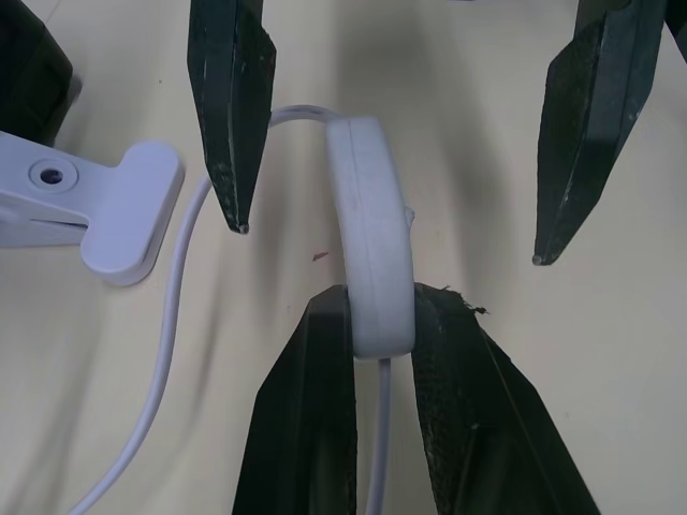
Where in the image do you see the switch, and how far from the camera (in centimeters)? It may not be in the frame, in which case answer "absent".

(370, 252), 8.3 cm

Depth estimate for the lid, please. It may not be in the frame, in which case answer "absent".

absent

